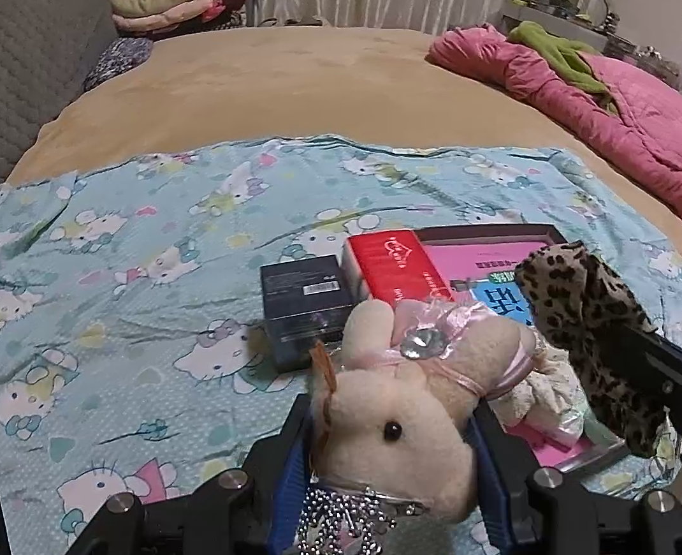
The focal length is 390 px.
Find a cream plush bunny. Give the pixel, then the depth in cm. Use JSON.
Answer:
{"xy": [396, 399], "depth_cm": 9.3}

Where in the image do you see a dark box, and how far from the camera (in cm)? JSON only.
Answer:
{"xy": [306, 310], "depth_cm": 32.2}

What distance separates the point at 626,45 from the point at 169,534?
10.203ft

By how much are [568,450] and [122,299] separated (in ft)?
1.58

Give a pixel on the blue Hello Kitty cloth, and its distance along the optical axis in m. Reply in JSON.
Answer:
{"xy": [109, 270], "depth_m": 0.425}

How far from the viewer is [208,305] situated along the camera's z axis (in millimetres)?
401

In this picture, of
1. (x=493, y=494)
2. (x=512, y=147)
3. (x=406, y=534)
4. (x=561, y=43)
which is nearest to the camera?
(x=493, y=494)

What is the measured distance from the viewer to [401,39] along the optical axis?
143.0 cm

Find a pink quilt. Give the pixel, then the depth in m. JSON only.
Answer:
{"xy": [650, 138], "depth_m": 0.718}

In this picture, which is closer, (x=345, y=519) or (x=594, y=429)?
(x=345, y=519)

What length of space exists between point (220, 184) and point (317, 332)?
0.33 metres

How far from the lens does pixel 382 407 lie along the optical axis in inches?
3.58

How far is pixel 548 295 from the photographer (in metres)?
0.14

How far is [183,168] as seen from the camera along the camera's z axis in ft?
1.92

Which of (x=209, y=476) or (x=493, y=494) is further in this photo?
(x=209, y=476)

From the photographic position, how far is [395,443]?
0.288 feet

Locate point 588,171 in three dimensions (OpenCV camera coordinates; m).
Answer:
(0.524, -0.241, 0.701)

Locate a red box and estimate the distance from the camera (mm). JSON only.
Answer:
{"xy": [396, 265], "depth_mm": 332}

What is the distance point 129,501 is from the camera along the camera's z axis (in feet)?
0.22

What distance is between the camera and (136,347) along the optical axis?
353 millimetres

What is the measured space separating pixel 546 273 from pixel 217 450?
10.82 inches

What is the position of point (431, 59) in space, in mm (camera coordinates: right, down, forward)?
(286, -762, 1179)
